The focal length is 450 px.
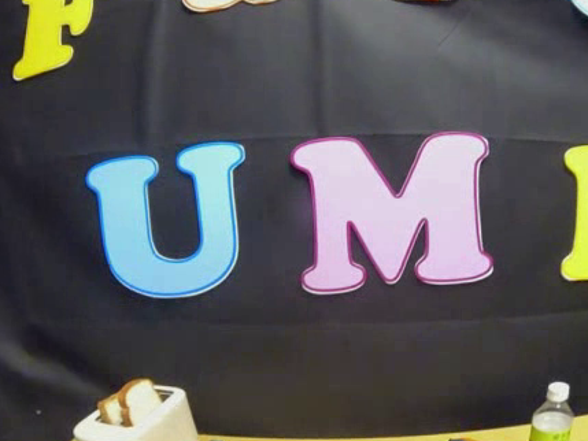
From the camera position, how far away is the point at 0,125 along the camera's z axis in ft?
2.775

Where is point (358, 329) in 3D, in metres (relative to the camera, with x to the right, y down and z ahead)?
(0.114, 0.223, 0.776)

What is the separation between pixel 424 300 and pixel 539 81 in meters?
0.508

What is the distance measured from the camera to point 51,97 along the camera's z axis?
82.1 centimetres

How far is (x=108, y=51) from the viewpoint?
2.603 feet

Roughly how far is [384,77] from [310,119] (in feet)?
0.500

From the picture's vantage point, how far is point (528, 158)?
70.6 centimetres

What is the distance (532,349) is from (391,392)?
0.958 feet

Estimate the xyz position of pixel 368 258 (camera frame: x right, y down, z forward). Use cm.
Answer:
(12.6, 7.3, 75.9)

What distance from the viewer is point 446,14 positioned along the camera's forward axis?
69.8cm

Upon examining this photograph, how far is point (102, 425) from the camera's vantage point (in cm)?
61.1

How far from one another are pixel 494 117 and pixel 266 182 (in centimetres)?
41.6

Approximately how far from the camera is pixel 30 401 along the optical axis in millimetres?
921

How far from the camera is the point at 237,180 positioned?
78.0 centimetres

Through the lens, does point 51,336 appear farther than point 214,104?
Yes

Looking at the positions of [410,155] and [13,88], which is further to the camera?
[13,88]

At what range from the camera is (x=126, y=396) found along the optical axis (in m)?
0.653

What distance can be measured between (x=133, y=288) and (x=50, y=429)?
57.0cm

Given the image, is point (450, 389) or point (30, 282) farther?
point (30, 282)

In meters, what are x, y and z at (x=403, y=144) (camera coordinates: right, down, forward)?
(0.181, -0.150, 0.731)

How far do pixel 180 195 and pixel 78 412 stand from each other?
66.2 centimetres
